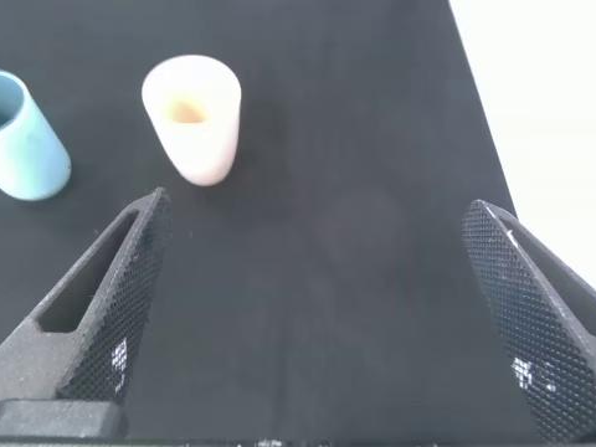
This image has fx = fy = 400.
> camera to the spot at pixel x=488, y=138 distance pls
45.8cm
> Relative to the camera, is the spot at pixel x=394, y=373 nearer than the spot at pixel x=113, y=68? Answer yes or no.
yes
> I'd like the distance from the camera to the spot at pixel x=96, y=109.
43.4cm
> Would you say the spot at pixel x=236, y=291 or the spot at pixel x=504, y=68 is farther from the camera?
the spot at pixel x=504, y=68
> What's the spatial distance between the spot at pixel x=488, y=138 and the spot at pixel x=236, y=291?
32.7cm
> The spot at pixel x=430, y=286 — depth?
37.3cm
